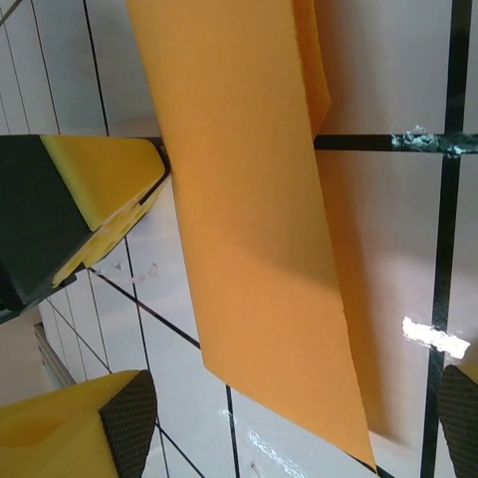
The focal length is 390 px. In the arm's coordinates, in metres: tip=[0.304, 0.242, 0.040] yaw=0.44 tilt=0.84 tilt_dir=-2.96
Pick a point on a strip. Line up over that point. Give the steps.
Strip: pixel (249, 199)
Spot straight below the gripper: (373, 343)
Gap right in the image ≈ -0.044 m
Gap up in the image ≈ 0.038 m
Image right, in the arm's axes = (cos(yaw), sin(yaw)) = (cos(0.44), sin(0.44)) = (0.905, 0.426)
Image up, in the arm's axes = (-sin(yaw), cos(yaw)) = (-0.426, 0.905)
Move = gap right · image right + gap up · image up = -0.044 · (0.905, 0.426) + 0.038 · (-0.426, 0.905) = (-0.056, 0.016) m
Target = tip + move = (0.304, 0.242) + (-0.056, 0.016) = (0.248, 0.258) m
Length of the move = √((-0.056)² + 0.016²) = 0.058 m
Lined up already (within 0.02 m)? 0.058 ≥ 0.02, so no
